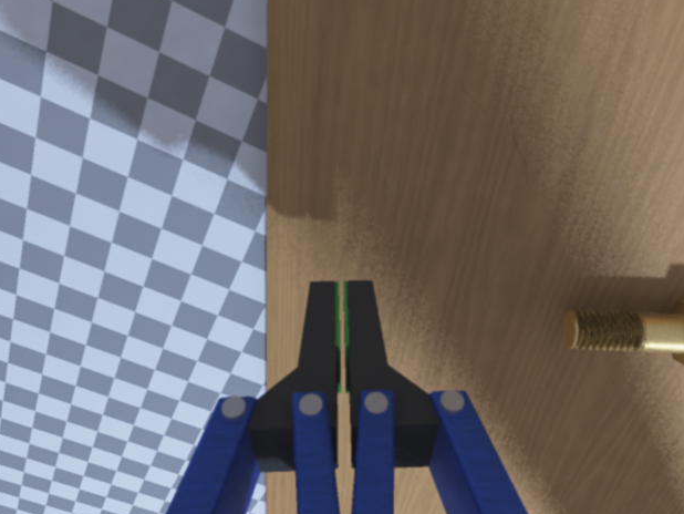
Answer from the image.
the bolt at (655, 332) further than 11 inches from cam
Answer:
no
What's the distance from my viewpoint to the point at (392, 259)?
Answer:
approx. 6.3 inches
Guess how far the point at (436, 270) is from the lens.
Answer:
approx. 6.4 inches
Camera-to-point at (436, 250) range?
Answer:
approx. 6.2 inches
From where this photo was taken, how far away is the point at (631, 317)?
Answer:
approx. 6.1 inches
